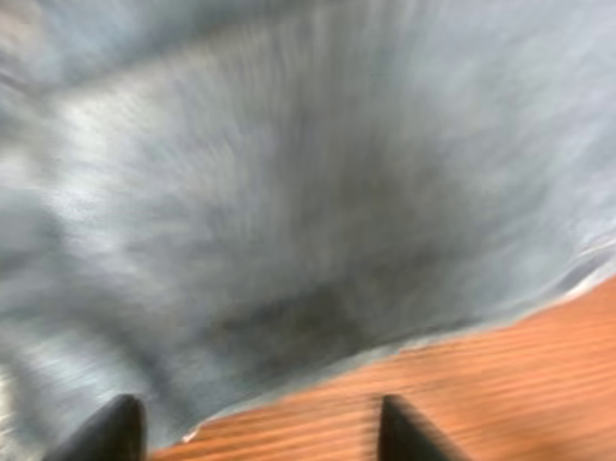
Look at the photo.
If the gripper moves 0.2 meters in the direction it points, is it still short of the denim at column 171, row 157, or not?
no
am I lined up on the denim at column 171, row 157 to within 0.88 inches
no
